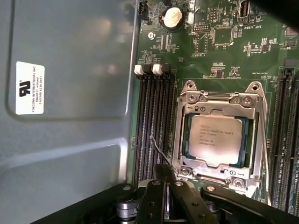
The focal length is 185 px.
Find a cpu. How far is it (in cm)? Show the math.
Pixel: (215, 138)
Edges: (189, 139), (241, 142)
Size in pixels = √((241 − 189)² + (142 − 139)²) = 52 px
Physical size ≈ 4.3 cm
Depth = focal length × physical size ÷ size in pixels = 185 × 4.3 ÷ 52 = 15.3 cm
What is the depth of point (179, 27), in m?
0.181
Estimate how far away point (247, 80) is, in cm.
15.6
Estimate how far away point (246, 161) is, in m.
0.151
